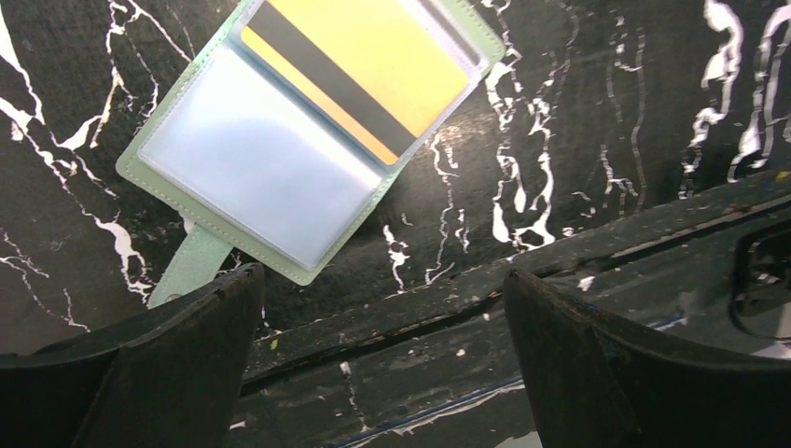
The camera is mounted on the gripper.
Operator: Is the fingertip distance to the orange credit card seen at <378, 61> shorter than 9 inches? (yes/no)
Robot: yes
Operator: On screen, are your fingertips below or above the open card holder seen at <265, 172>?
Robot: below
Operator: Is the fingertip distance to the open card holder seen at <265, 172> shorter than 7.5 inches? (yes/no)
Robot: yes
